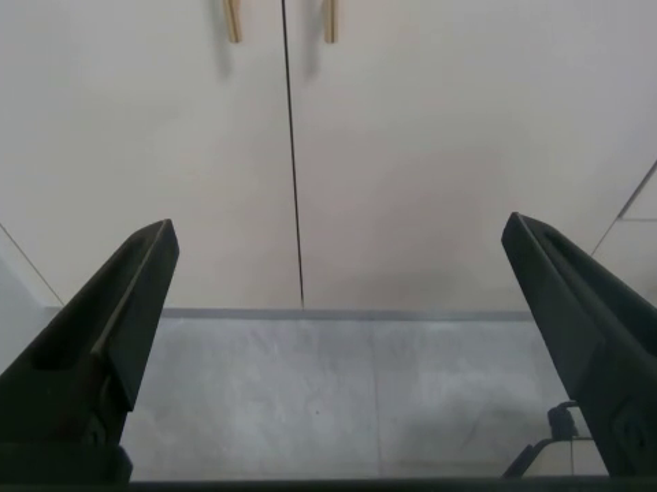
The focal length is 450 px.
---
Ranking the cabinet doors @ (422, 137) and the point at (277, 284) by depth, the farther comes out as the point at (277, 284).
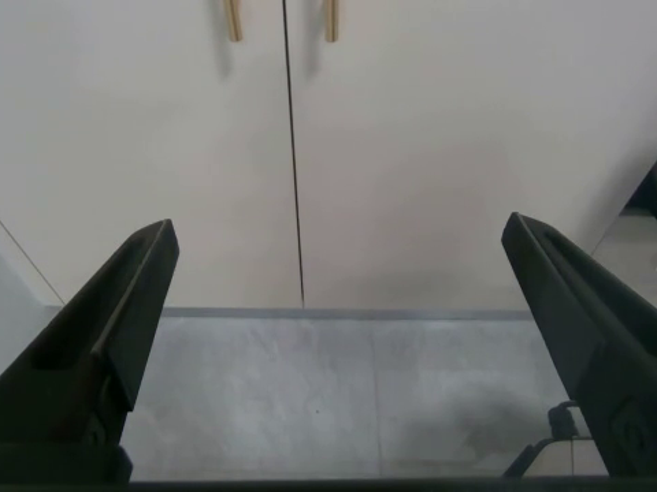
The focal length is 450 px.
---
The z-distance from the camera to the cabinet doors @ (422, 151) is 43.6 cm.
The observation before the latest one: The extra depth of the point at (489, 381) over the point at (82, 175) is 25.8 cm.
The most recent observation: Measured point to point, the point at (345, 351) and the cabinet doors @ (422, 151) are 40.7 cm apart.
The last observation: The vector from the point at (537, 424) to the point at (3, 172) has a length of 77.4 cm.
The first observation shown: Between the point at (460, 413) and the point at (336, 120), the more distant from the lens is the point at (460, 413).
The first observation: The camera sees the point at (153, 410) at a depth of 68.5 cm.
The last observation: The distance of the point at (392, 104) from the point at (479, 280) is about 28.7 cm.
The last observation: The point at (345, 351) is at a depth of 73.8 cm.
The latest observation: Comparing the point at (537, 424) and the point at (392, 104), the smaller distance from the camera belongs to the point at (392, 104).
